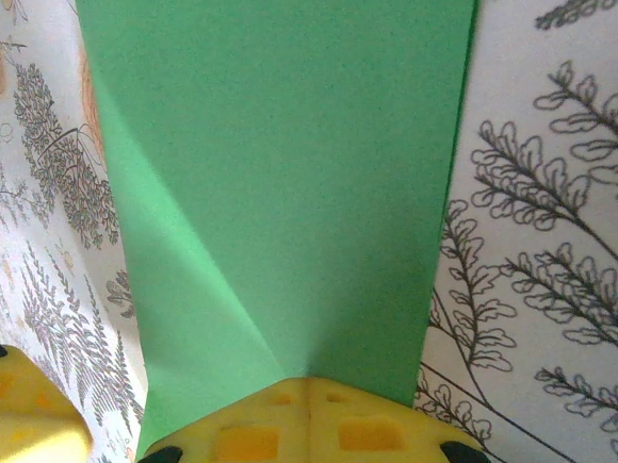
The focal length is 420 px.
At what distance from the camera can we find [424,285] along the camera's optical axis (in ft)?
0.219

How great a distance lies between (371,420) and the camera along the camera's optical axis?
70mm

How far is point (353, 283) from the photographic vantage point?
0.077 m

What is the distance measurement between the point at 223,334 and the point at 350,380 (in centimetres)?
4.1

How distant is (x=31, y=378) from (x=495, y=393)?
129 mm

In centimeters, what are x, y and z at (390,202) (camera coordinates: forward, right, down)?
(6.7, 1.3, -0.5)

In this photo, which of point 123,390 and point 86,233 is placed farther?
point 123,390

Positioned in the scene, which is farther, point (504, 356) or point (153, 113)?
point (153, 113)

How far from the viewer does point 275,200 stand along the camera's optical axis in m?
0.084

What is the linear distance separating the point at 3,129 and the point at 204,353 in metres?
0.154

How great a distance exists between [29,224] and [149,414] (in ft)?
0.383

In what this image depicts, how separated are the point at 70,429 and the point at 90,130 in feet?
0.291

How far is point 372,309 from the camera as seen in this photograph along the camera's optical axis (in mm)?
75

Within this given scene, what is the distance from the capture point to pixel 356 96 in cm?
6.5

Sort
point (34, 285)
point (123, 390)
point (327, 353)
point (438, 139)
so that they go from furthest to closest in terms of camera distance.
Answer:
point (34, 285) > point (123, 390) > point (327, 353) > point (438, 139)

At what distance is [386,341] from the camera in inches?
2.96

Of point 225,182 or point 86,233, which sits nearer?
point 225,182

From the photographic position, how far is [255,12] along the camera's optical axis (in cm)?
7.4

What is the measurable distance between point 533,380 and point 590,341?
0.41 inches

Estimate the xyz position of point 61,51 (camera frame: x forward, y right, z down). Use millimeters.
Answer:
(128, -77, -56)

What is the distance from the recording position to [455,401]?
0.225ft

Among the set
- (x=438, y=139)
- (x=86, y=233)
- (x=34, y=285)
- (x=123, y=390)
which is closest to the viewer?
(x=438, y=139)

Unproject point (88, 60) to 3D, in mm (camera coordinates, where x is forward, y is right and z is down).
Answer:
(118, -63, -49)
